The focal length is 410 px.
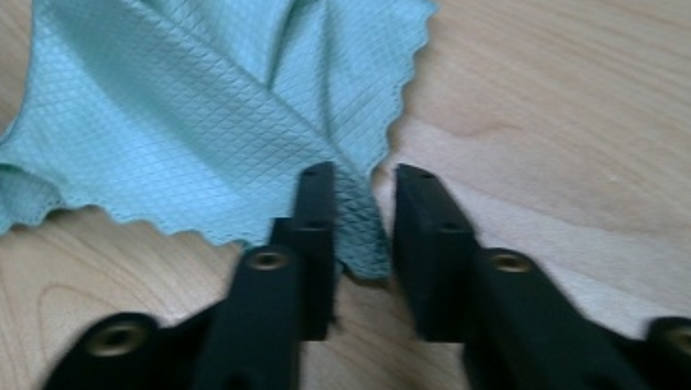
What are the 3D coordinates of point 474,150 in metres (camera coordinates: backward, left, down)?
(-0.124, -0.039, -0.013)

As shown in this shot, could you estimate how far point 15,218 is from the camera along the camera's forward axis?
0.12 m

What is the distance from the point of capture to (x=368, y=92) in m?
0.12

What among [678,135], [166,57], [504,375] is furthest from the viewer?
[678,135]

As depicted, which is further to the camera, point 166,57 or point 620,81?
point 620,81

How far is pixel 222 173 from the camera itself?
108 mm

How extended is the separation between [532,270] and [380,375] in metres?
0.05

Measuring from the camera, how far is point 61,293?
118 millimetres

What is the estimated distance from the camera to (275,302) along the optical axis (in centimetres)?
6.1

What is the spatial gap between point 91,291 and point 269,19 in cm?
9.5

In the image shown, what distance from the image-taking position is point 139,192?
0.11m

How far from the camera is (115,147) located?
0.371ft

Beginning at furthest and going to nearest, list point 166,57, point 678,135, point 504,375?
point 678,135
point 166,57
point 504,375

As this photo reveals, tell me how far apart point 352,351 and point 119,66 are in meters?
0.10

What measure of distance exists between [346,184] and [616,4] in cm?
12.2

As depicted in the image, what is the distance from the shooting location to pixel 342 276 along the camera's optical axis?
9.8 centimetres

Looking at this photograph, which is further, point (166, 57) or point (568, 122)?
point (568, 122)

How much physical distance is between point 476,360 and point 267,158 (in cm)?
6.5

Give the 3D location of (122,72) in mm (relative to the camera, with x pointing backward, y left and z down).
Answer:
(-107, 60, -33)

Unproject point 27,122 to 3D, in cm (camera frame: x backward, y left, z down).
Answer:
(-10.8, 8.8, -2.0)

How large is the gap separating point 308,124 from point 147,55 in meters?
0.04

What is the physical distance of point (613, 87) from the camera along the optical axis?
12.9 cm

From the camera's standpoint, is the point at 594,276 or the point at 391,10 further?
the point at 391,10
